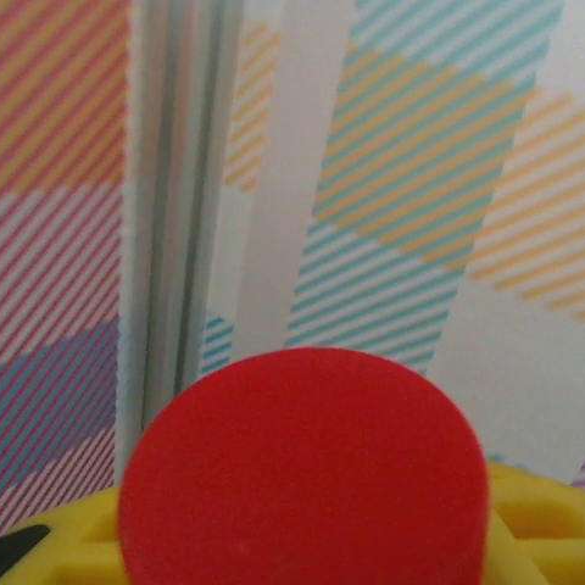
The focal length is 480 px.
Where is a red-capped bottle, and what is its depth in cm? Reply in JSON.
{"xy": [304, 468], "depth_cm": 5.1}
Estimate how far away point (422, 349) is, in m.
0.254
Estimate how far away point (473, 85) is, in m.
0.208
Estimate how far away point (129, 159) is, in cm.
25.2
